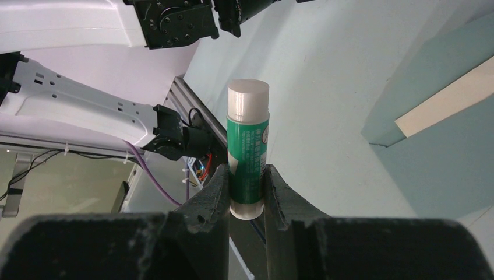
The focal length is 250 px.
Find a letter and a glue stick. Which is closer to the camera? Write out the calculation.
Letter: pixel (445, 93), depth: about 25.6 cm
Glue stick: pixel (248, 146), depth: about 11.2 cm
Compare the depths: 11.2 < 25.6
Closer to the camera: glue stick
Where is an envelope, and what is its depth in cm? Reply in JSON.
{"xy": [448, 157], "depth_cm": 24.6}
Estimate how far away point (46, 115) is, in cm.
33.5
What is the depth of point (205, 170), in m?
0.538
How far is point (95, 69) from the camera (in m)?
0.645
